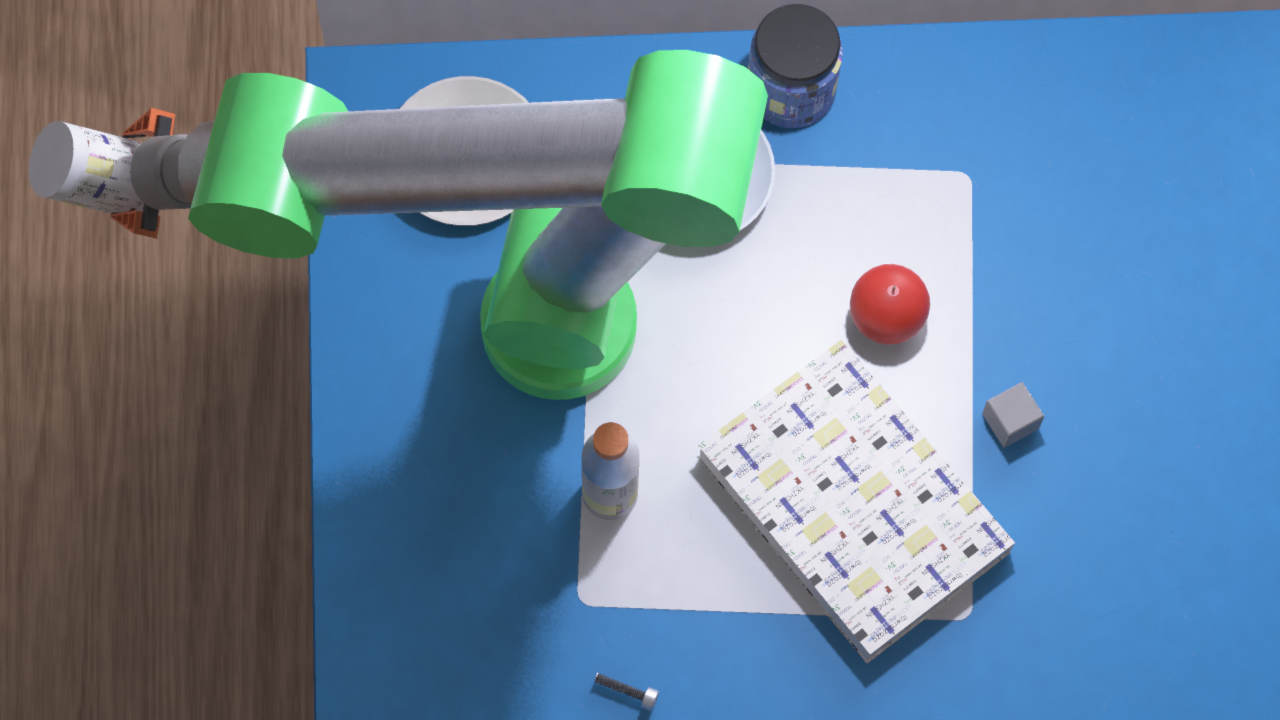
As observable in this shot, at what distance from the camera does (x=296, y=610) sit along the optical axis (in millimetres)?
3484

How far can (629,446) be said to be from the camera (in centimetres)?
260.7

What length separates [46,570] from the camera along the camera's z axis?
349.6cm

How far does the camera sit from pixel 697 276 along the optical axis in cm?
280.1

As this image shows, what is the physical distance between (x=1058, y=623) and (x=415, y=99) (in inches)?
29.93

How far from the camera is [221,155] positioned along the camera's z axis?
8.031ft

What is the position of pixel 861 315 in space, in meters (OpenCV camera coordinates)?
(0.198, -0.040, 2.737)

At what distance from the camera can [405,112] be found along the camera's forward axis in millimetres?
2427

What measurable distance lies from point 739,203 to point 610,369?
447 mm

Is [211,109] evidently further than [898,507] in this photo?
Yes

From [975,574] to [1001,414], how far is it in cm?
14.5

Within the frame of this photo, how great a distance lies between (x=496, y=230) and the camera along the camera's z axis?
281.4 centimetres

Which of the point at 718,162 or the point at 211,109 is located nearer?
the point at 718,162

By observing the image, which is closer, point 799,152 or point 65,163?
point 65,163

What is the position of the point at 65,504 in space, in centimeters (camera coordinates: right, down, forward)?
(-66.3, 16.7, 352.3)

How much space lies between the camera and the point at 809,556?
2.677 meters

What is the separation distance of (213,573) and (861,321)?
106.0 cm
